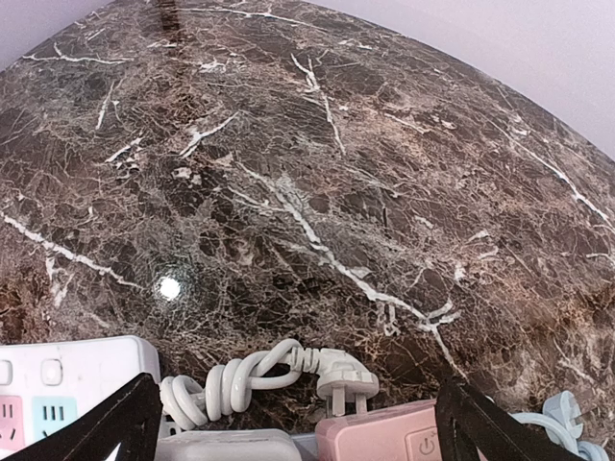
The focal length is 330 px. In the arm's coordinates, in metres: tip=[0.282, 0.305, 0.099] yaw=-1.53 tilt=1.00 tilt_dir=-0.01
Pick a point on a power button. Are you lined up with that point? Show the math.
Power button: pixel (421, 444)
Going straight down, the gripper lands at: (290, 404)
Gap right in the image ~ 0.040 m
Gap up in the image ~ -0.019 m
Image right, in the arm's axes = (cos(yaw), sin(yaw)) = (cos(-1.53), sin(-1.53)) = (0.041, -0.999)
Image up, in the arm's axes = (-sin(yaw), cos(yaw)) = (0.999, 0.041)
Move = gap right * image right + gap up * image up = 0.040 * (0.041, -0.999) + (-0.019) * (0.999, 0.041) = (-0.017, -0.041) m
Goal = tip + move = (0.282, 0.305) + (-0.017, -0.041) = (0.265, 0.264) m
Distance to move = sqrt((-0.017)**2 + (-0.041)**2) = 0.044 m
Lined up (within 0.02 m)? 0.044 >= 0.02, so no
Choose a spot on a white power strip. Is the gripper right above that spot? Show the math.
White power strip: pixel (52, 383)
Going straight down, the gripper lands at: (290, 404)
Gap right in the image ~ -0.134 m
Gap up in the image ~ -0.006 m (measured parallel to the ground, though from here the point appears above the landing spot)
Image right, in the arm's axes = (cos(yaw), sin(yaw)) = (cos(-1.53), sin(-1.53)) = (0.041, -0.999)
Image up, in the arm's axes = (-sin(yaw), cos(yaw)) = (0.999, 0.041)
Move = gap right * image right + gap up * image up = -0.134 * (0.041, -0.999) + (-0.006) * (0.999, 0.041) = (-0.011, 0.134) m
Goal = tip + move = (0.282, 0.305) + (-0.011, 0.134) = (0.271, 0.439) m
Distance to move = sqrt((-0.011)**2 + 0.134**2) = 0.134 m
Lined up (within 0.02 m)? 0.134 >= 0.02, so no
